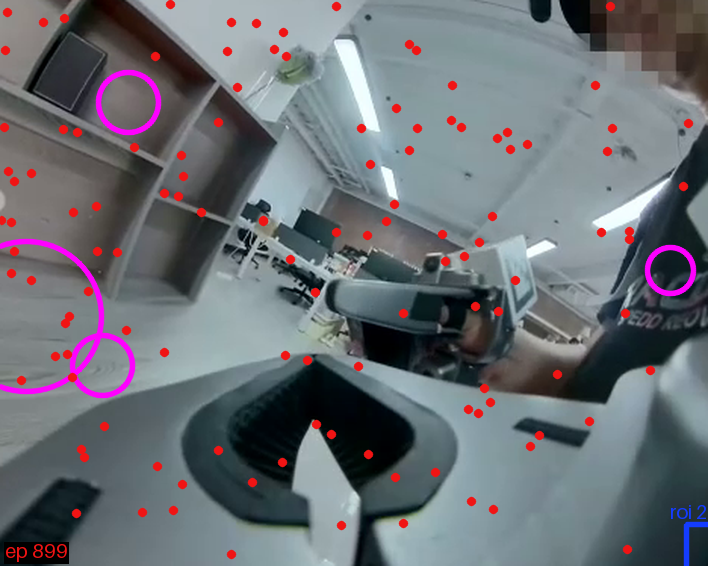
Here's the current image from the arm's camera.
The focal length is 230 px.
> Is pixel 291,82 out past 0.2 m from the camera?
yep
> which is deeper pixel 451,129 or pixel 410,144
Pixel 410,144, by depth.
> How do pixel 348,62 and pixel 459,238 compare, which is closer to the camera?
Closer: pixel 348,62
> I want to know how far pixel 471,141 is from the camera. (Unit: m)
Close to 1.85 m.
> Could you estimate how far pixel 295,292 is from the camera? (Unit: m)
Pixel 295,292 sits about 3.39 m away.
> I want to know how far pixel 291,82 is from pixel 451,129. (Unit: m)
Approximately 2.00 m.
